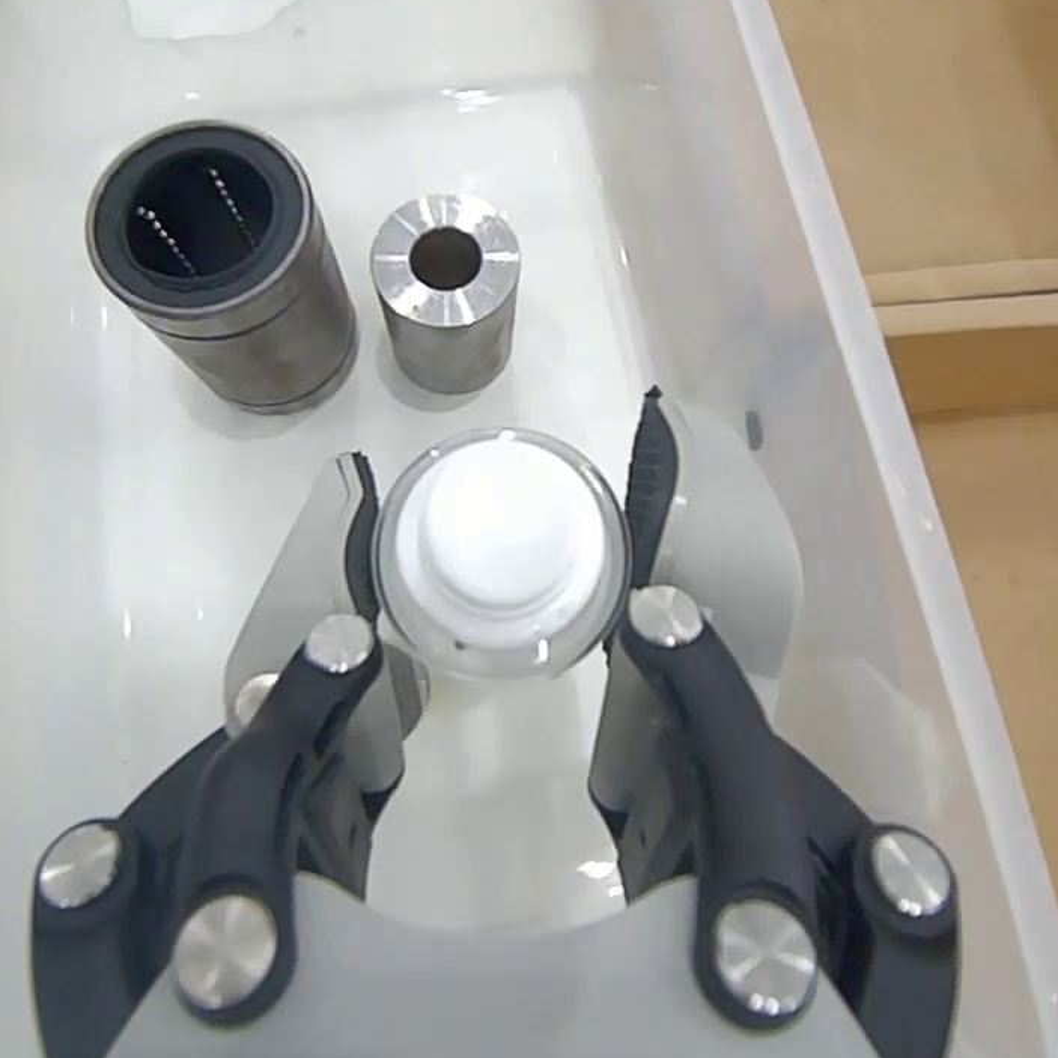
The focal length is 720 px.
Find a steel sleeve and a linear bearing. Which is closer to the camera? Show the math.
Steel sleeve: at (446, 295), depth ≈ 18.3 cm
Linear bearing: at (221, 288), depth ≈ 16.0 cm
Compare the depths: 16.0 < 18.3
Answer: linear bearing
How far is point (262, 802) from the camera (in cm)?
6.9
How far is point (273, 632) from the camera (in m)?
0.096
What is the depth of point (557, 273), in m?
0.243
